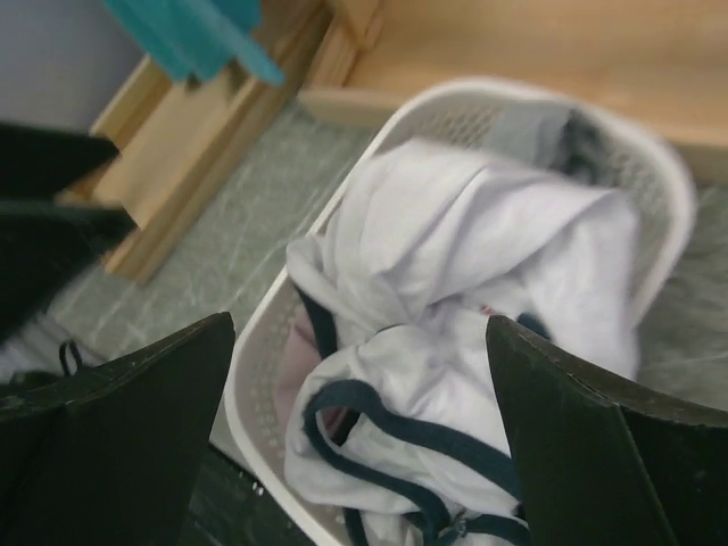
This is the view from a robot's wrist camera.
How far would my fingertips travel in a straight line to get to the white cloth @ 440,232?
11.2 cm

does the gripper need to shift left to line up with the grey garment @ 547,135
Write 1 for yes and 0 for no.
0

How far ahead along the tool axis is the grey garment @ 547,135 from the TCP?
17.0 cm

